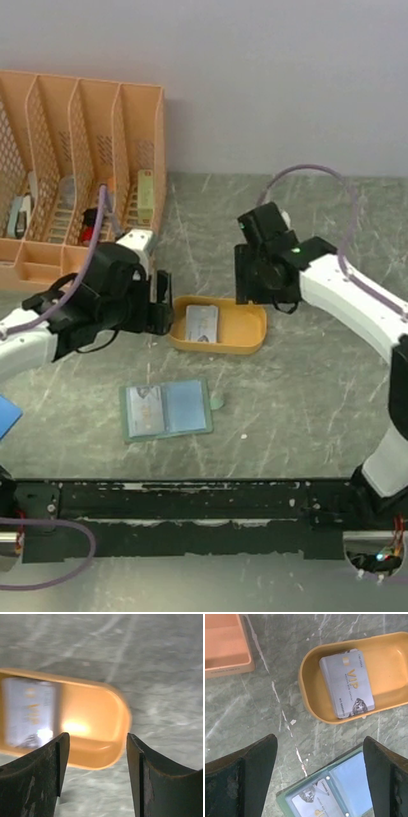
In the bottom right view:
How much is the distance from the credit cards seen at x=346, y=683 to the tray seen at x=307, y=694?
57 millimeters.
What's the depth of the grey-green marbled table seen at x=212, y=720 in this frame?
236 millimeters.
Please, the length of the credit cards seen at x=346, y=683?
86 millimeters.
